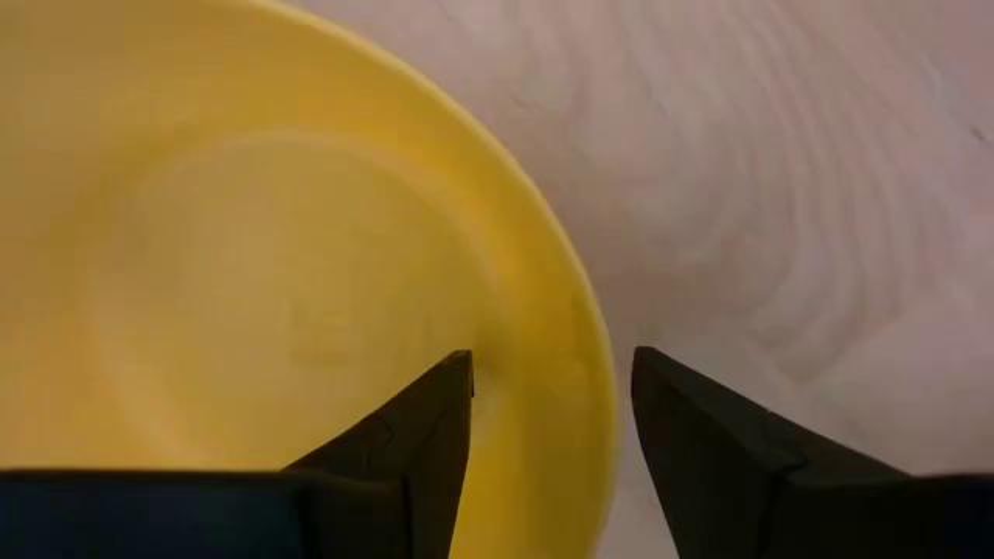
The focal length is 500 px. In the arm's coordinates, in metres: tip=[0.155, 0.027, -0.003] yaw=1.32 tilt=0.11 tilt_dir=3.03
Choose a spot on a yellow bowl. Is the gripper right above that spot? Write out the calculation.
Yellow bowl: pixel (281, 233)
Spot straight below the gripper: (548, 366)
Gap right in the picture ≈ -0.060 m
Gap up in the picture ≈ 0.028 m
Picture right, in the arm's axes = (cos(yaw), sin(yaw)) = (cos(1.32), sin(1.32)) = (0.248, 0.969)
Picture up, in the arm's axes = (-sin(yaw), cos(yaw)) = (-0.969, 0.248)
Move = gap right × picture right + gap up × picture up = -0.060 × (0.248, 0.969) + 0.028 × (-0.969, 0.248) = (-0.042, -0.051) m
Target = tip + move = (0.155, 0.027) + (-0.042, -0.051) = (0.113, -0.024) m
Length of the move = √((-0.042)² + (-0.051)²) = 0.066 m
Lined up (within 0.02 m)? 0.066 ≥ 0.02, so no
